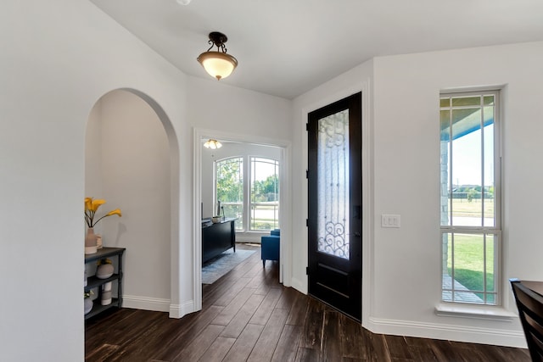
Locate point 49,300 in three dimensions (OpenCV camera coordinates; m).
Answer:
(-1.32, 0.71, 1.53)

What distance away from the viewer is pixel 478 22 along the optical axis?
6.72ft

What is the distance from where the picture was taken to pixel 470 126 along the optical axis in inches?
100

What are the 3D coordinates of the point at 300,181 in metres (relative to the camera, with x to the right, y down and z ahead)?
(0.41, 0.00, 3.65)

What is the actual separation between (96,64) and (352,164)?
2.47m

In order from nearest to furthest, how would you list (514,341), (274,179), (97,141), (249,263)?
(514,341) → (97,141) → (249,263) → (274,179)

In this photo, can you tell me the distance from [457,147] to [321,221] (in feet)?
5.50

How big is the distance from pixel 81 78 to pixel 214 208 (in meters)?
5.53

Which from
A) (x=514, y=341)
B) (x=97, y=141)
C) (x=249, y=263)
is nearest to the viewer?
(x=514, y=341)

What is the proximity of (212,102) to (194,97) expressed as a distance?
23cm

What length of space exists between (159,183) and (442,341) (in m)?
3.28

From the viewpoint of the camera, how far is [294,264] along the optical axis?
3764mm

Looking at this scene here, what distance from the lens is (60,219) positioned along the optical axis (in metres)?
1.60

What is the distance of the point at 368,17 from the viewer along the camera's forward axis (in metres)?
1.99

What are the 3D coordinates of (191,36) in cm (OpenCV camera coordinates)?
(-70, -126, 225)

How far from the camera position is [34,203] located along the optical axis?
1456 mm

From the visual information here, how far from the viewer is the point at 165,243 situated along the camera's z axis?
116 inches

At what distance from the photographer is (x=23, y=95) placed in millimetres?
1399

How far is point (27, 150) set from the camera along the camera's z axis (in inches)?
56.1

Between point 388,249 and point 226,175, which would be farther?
point 226,175

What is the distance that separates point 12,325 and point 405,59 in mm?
3536

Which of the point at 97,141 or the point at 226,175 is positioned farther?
the point at 226,175

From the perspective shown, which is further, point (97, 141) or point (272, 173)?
point (272, 173)
